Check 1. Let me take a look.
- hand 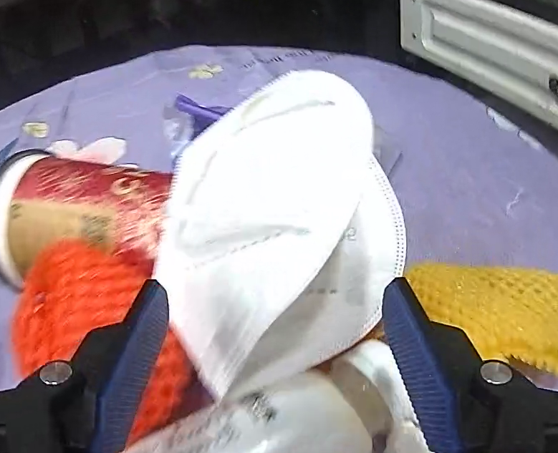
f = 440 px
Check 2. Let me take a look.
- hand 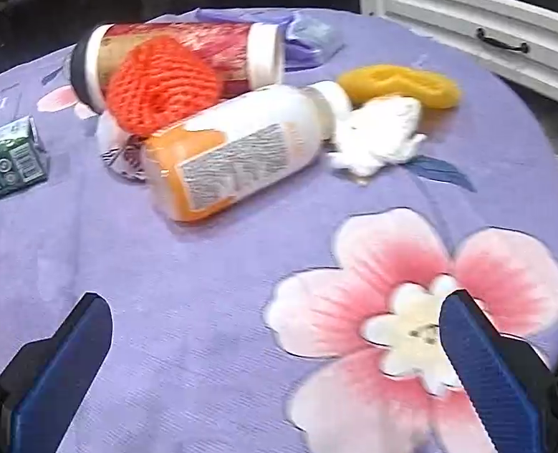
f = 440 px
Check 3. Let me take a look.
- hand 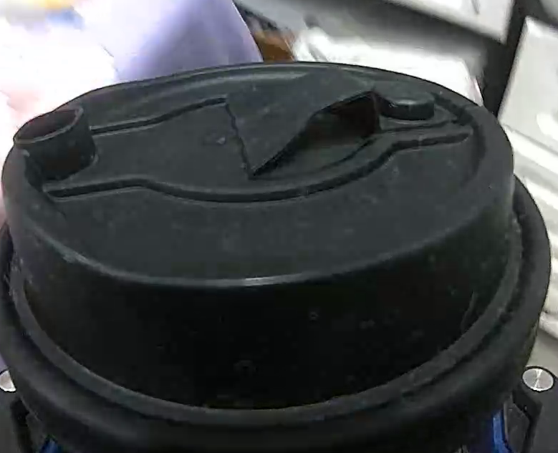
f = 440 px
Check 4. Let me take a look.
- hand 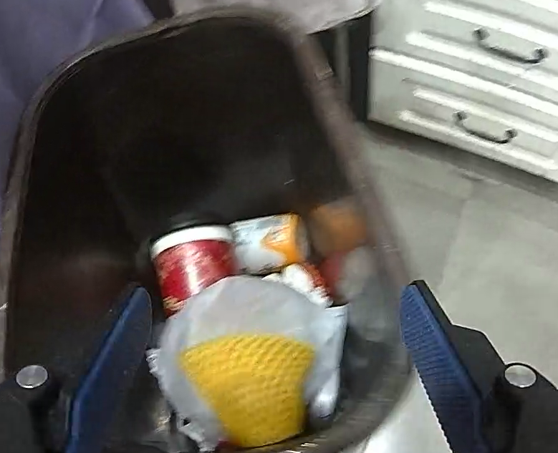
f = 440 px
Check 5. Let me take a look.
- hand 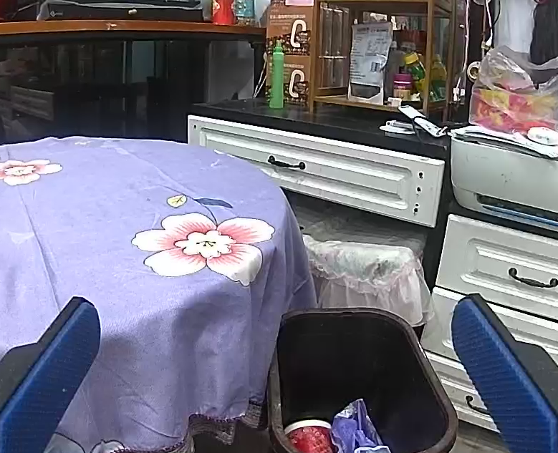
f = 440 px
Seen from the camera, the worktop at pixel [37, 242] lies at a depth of 44.6 cm.
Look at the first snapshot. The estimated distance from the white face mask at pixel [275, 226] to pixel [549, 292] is 14.3 cm.
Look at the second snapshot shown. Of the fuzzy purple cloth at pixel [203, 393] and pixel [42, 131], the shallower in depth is the fuzzy purple cloth at pixel [203, 393].
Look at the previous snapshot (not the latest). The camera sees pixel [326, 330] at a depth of 33.8 cm.
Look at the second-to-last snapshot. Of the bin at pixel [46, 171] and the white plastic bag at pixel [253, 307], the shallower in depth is the bin.
